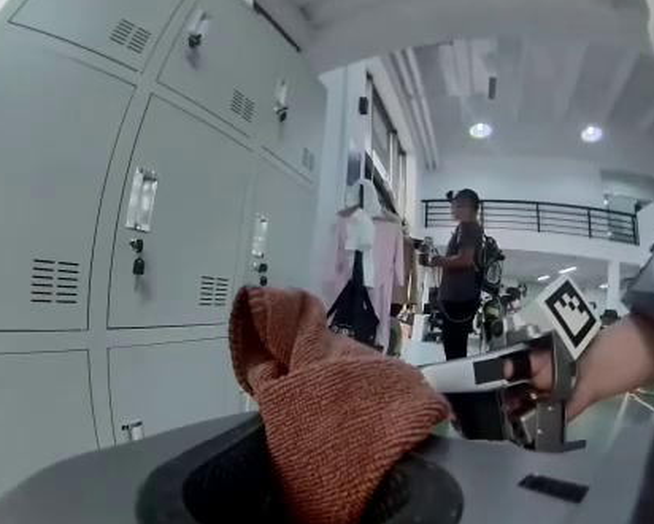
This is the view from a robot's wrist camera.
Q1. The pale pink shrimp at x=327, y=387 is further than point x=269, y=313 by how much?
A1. This photo doesn't show any pale pink shrimp.

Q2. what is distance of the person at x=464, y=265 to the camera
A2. 159.8cm

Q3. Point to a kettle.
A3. There isn't a kettle in this view.

